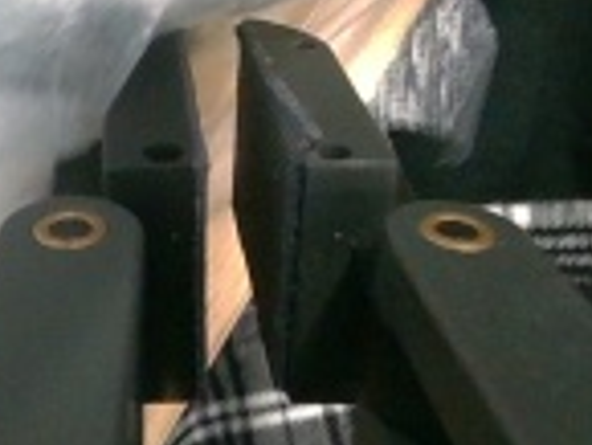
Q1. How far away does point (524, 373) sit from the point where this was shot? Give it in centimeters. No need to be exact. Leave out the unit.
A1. 6

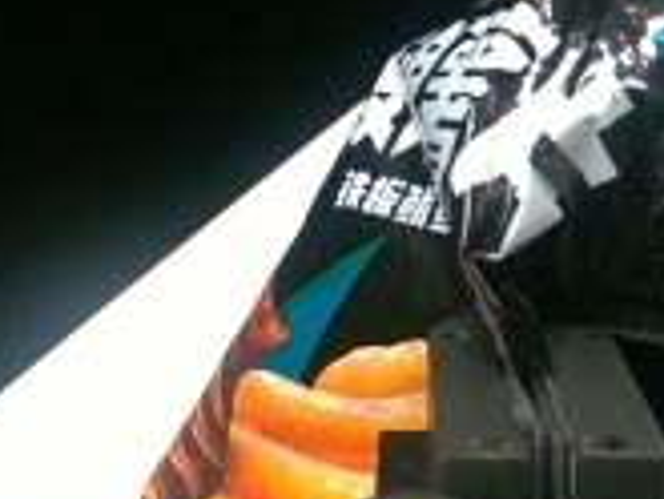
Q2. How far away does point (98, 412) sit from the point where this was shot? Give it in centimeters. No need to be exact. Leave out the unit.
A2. 43

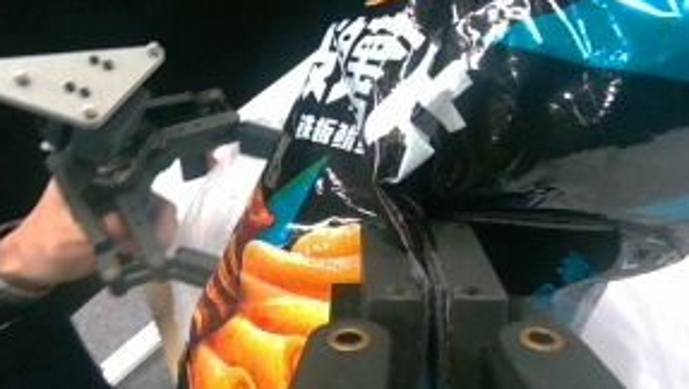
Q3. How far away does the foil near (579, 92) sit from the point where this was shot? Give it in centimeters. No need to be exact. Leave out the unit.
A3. 8

